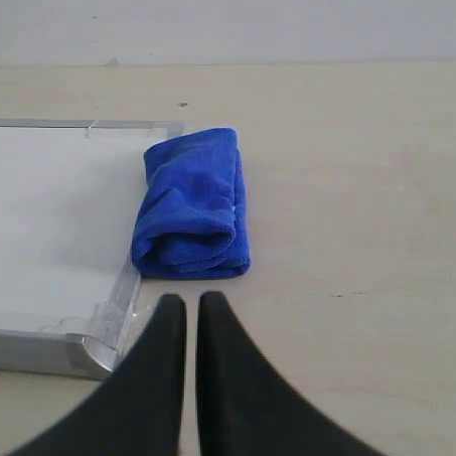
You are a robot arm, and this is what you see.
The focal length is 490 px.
1. To pick up the cloth, how wide is it across (meters)?
0.085
2. From where this photo was taken, how far away is the cloth (meters)?
0.374
